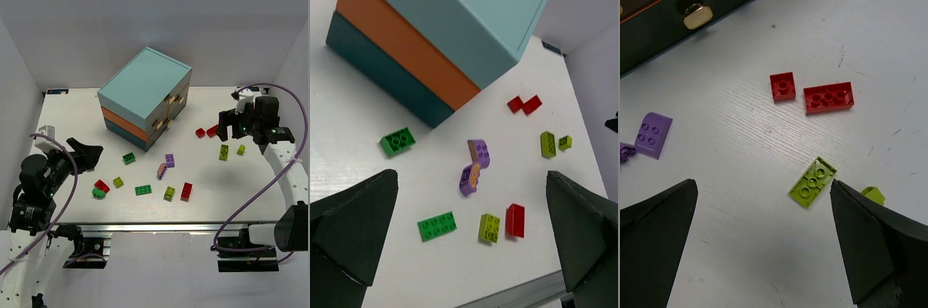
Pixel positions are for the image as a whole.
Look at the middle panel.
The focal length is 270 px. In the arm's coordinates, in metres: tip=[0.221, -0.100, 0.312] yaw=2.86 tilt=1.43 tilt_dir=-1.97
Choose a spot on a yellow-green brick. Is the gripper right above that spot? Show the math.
Yellow-green brick: pixel (489, 227)
Where the gripper would land: (338, 242)
Error right in the picture ~ 0.241 m
Error up in the picture ~ 0.049 m
Picture right, in the arm's axes = (cos(yaw), sin(yaw)) = (cos(2.86), sin(2.86)) = (-0.961, 0.278)
Picture up, in the arm's axes = (-sin(yaw), cos(yaw)) = (-0.278, -0.961)
Move = error right * picture right + error up * picture up = 0.241 * (-0.961, 0.278) + 0.049 * (-0.278, -0.961) = (-0.245, 0.020) m
Target = tip + move = (0.221, -0.100) + (-0.245, 0.020) = (-0.024, -0.080) m
Distance to move = sqrt((-0.245)**2 + 0.020**2) = 0.246 m
Lined up (within 0.02 m)? 0.246 >= 0.02, so no
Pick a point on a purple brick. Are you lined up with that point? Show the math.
Purple brick: pixel (480, 151)
Where the gripper would land: (338, 242)
Error right in the picture ~ 0.212 m
Error up in the picture ~ 0.195 m
Picture right, in the arm's axes = (cos(yaw), sin(yaw)) = (cos(2.86), sin(2.86)) = (-0.961, 0.278)
Picture up, in the arm's axes = (-sin(yaw), cos(yaw)) = (-0.278, -0.961)
Move = error right * picture right + error up * picture up = 0.212 * (-0.961, 0.278) + 0.195 * (-0.278, -0.961) = (-0.258, -0.128) m
Target = tip + move = (0.221, -0.100) + (-0.258, -0.128) = (-0.037, -0.228) m
Distance to move = sqrt((-0.258)**2 + (-0.128)**2) = 0.288 m
Lined up (within 0.02 m)? 0.288 >= 0.02, so no
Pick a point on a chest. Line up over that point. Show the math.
Chest: pixel (423, 40)
Where the gripper would land: (338, 242)
Error right in the picture ~ 0.010 m
Error up in the picture ~ 0.245 m
Picture right, in the arm's axes = (cos(yaw), sin(yaw)) = (cos(2.86), sin(2.86)) = (-0.961, 0.278)
Picture up, in the arm's axes = (-sin(yaw), cos(yaw)) = (-0.278, -0.961)
Move = error right * picture right + error up * picture up = 0.010 * (-0.961, 0.278) + 0.245 * (-0.278, -0.961) = (-0.078, -0.233) m
Target = tip + move = (0.221, -0.100) + (-0.078, -0.233) = (0.143, -0.333) m
Distance to move = sqrt((-0.078)**2 + (-0.233)**2) = 0.246 m
Lined up before moving (within 0.02 m)? 0.246 >= 0.02, so no
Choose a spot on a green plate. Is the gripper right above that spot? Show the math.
Green plate: pixel (437, 225)
Where the gripper would land: (338, 242)
Error right in the picture ~ 0.141 m
Error up in the picture ~ 0.041 m
Picture right, in the arm's axes = (cos(yaw), sin(yaw)) = (cos(2.86), sin(2.86)) = (-0.961, 0.278)
Picture up, in the arm's axes = (-sin(yaw), cos(yaw)) = (-0.278, -0.961)
Move = error right * picture right + error up * picture up = 0.141 * (-0.961, 0.278) + 0.041 * (-0.278, -0.961) = (-0.147, 0.000) m
Target = tip + move = (0.221, -0.100) + (-0.147, 0.000) = (0.074, -0.100) m
Distance to move = sqrt((-0.147)**2 + 0.000**2) = 0.147 m
Lined up (within 0.02 m)? 0.147 >= 0.02, so no
